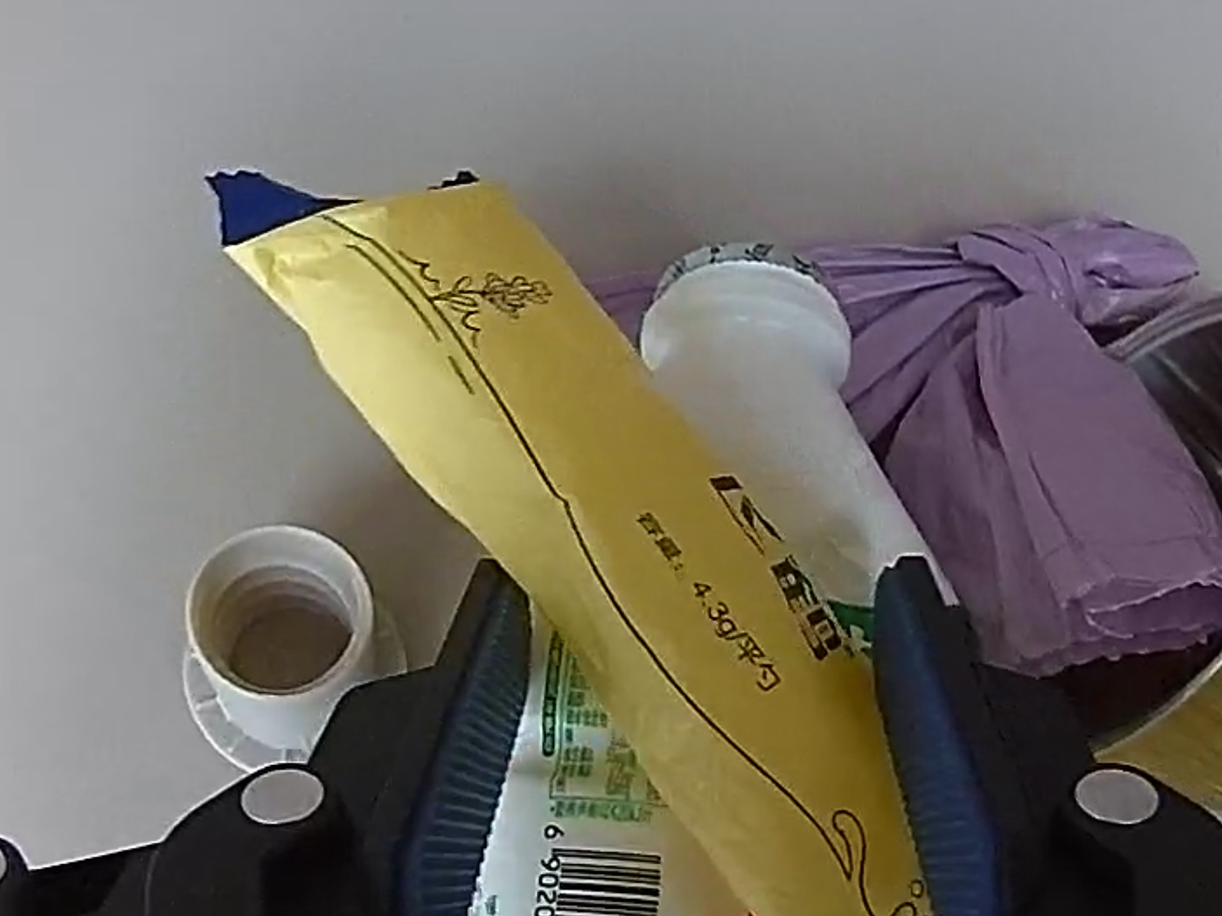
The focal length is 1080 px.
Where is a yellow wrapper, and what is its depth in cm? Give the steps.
Position in the image: (445, 318)
Edges: (622, 731), (810, 583)
Span in pixels = √((810 - 622)² + (731 - 583)²) = 239 px
Real span ≈ 2.5 cm
Distance from the camera = focal length × real span / span in pixels = 1080 × 2.5 / 239 = 11.3 cm
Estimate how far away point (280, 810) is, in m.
0.07
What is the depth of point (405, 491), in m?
0.16
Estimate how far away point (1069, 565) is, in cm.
12.4
